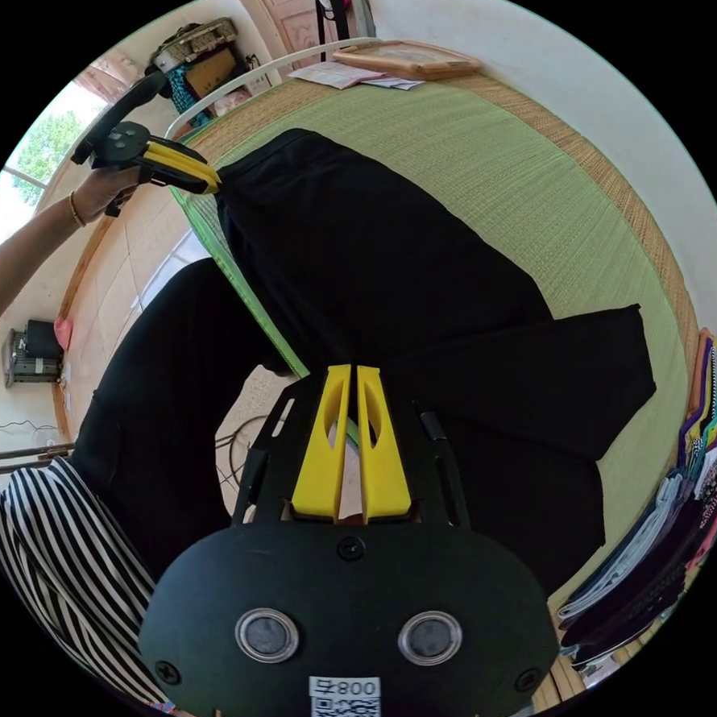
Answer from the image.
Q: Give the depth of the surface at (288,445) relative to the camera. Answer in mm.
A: 73 mm
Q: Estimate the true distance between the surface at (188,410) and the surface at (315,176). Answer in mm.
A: 308 mm
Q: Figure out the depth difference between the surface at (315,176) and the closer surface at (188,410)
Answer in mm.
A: 33 mm
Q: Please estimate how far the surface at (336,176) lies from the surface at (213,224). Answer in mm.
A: 183 mm
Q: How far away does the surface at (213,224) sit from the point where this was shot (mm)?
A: 253 mm
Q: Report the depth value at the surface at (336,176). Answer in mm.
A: 228 mm
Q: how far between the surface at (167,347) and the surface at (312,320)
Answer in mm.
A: 159 mm
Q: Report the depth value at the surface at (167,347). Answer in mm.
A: 188 mm
